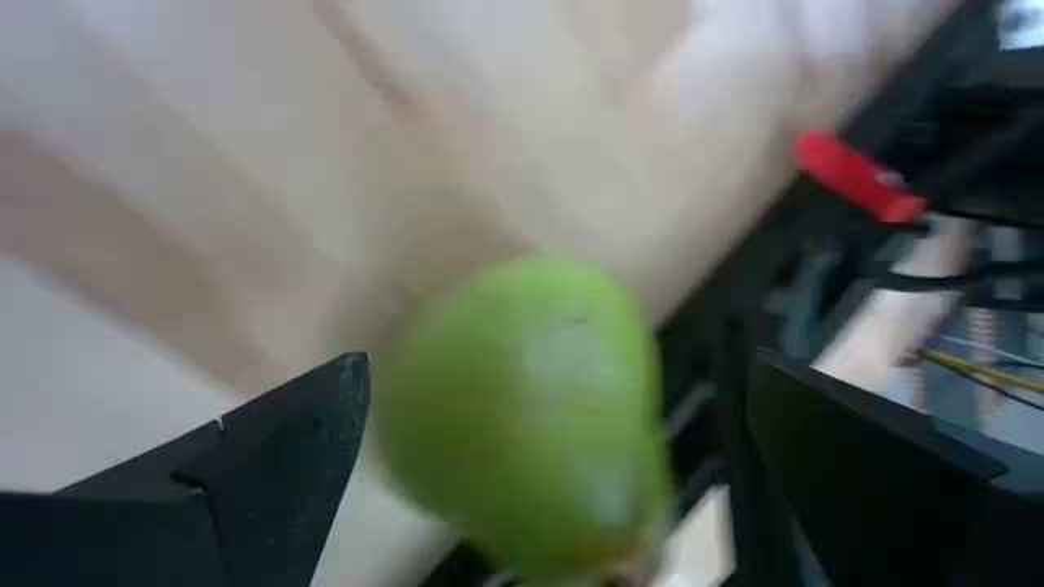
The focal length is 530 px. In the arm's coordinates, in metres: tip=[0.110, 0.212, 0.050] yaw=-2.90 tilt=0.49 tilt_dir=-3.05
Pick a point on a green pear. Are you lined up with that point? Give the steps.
Green pear: pixel (516, 383)
Spot straight below the gripper: (503, 319)
Gap right in the image ~ -0.002 m
Gap up in the image ~ -0.012 m
Image right, in the arm's axes = (cos(yaw), sin(yaw)) = (cos(-2.90), sin(-2.90)) = (-0.971, -0.239)
Image up, in the arm's axes = (-sin(yaw), cos(yaw)) = (0.239, -0.971)
Move = gap right * image right + gap up * image up = -0.002 * (-0.971, -0.239) + (-0.012) * (0.239, -0.971) = (-0.001, 0.012) m
Target = tip + move = (0.110, 0.212) + (-0.001, 0.012) = (0.109, 0.224) m
Length of the move = sqrt((-0.001)**2 + 0.012**2) = 0.012 m
Lined up (within 0.02 m)? 0.012 < 0.02, so yes
